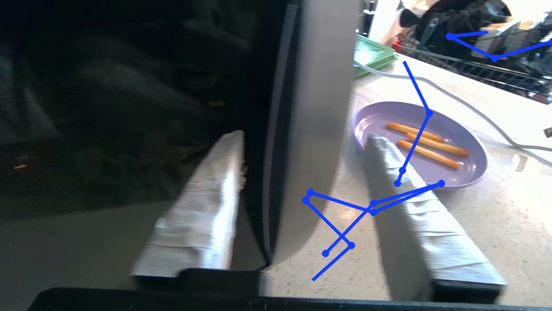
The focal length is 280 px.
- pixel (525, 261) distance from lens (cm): 30.5
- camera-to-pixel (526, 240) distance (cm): 32.7
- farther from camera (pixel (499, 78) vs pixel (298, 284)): pixel (499, 78)
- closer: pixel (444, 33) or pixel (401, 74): pixel (401, 74)
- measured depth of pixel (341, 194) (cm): 36.1
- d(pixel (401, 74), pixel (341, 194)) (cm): 42.4
